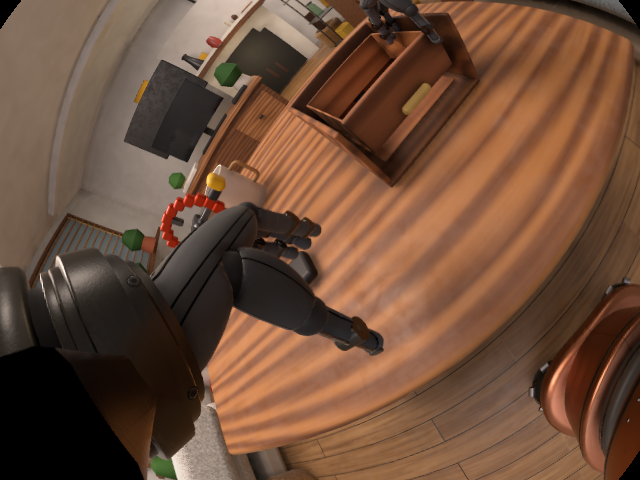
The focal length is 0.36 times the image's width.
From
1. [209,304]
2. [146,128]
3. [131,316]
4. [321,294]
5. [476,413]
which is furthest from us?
[146,128]

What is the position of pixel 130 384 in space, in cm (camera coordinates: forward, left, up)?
(1.9, 2.5, -1.9)

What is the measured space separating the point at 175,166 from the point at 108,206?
163.5 cm

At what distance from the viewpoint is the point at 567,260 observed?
1.711 ft

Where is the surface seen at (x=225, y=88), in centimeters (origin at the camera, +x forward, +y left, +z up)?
(292.5, 151.1, 242.3)

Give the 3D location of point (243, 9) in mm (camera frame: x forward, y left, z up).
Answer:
(1973, 1088, 3278)

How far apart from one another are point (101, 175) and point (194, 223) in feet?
15.783

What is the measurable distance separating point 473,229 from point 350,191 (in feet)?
0.632

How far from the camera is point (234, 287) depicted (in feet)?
0.247

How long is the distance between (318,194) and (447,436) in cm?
110.6

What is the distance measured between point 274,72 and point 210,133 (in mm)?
1726

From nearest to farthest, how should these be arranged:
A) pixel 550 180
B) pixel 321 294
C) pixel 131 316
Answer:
1. pixel 131 316
2. pixel 550 180
3. pixel 321 294

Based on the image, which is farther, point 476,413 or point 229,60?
point 229,60

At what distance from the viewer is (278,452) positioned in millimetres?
1128

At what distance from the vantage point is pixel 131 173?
3197 mm

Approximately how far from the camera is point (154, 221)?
3.831 meters

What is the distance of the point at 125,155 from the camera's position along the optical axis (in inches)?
115.75

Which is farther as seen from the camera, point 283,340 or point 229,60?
point 229,60

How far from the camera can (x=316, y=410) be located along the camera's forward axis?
0.868 feet

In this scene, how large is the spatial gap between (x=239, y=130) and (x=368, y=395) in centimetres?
254.8

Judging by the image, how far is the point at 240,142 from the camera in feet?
7.484

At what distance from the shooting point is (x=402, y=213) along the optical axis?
269mm

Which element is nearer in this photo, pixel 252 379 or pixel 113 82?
pixel 252 379
